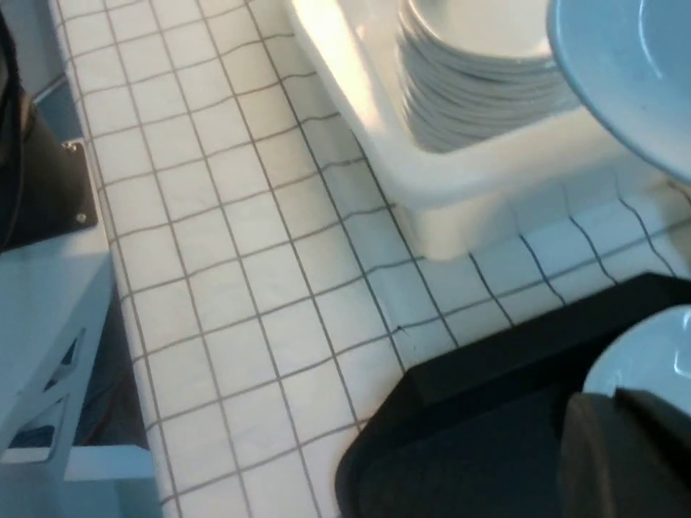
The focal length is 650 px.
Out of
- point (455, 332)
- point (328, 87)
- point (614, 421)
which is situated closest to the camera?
point (614, 421)

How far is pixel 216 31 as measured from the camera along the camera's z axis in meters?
0.572

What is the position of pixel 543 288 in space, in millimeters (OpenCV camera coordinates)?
(135, 20, 440)

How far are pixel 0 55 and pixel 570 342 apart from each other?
1.296ft

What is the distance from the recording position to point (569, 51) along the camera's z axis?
0.807ft

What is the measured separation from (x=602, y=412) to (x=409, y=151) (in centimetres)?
25.0

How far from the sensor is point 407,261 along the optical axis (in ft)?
1.497

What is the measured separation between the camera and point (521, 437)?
1.295 feet

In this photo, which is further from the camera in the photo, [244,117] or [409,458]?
[244,117]

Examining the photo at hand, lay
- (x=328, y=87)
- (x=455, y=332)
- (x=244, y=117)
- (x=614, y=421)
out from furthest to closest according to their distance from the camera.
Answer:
1. (x=244, y=117)
2. (x=455, y=332)
3. (x=328, y=87)
4. (x=614, y=421)

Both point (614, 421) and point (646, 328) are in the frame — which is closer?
point (614, 421)

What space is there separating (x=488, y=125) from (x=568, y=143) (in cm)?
8.7

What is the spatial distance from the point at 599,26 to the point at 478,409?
23.5 cm

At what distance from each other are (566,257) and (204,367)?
25.7 cm

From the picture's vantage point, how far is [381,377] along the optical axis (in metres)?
0.419

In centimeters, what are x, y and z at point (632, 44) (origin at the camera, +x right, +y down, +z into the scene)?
(11.4, -8.5, 25.9)

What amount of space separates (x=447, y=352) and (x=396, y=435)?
0.194 ft

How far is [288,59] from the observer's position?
1.810 feet

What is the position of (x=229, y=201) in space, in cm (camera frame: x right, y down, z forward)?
(-8.6, -4.3, 49.1)

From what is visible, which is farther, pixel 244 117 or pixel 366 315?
pixel 244 117

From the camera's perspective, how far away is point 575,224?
460mm

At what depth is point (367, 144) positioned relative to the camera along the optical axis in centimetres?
34.2

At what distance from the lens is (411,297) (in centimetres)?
44.3
